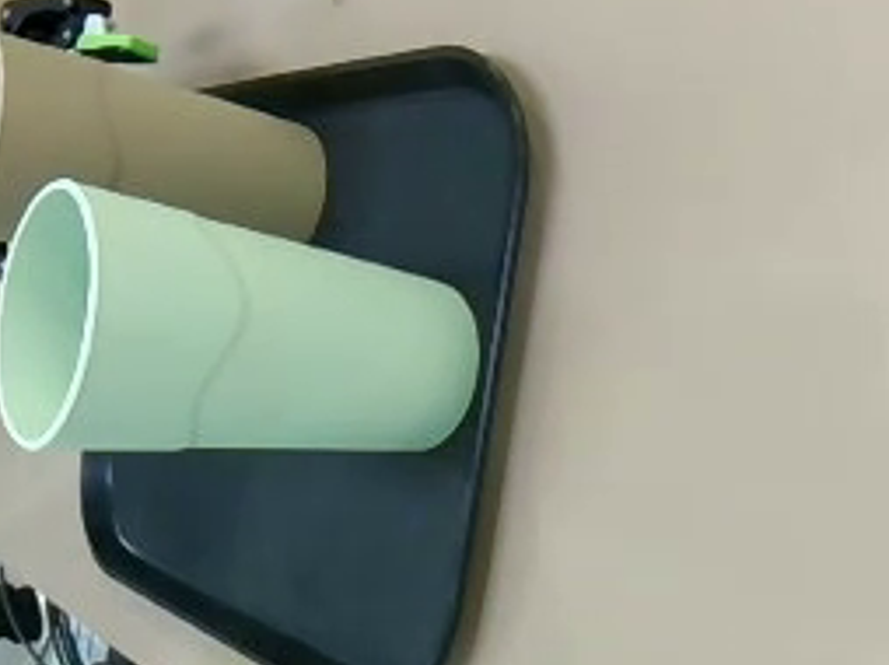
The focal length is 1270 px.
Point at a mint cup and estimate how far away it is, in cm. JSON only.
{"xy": [159, 327], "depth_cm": 37.7}
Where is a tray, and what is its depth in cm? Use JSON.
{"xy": [316, 561], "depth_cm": 54.8}
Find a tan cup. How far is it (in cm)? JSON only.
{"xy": [36, 113], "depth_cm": 46.2}
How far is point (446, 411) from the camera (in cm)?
46.2
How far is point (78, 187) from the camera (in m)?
0.383
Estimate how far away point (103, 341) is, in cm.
36.8
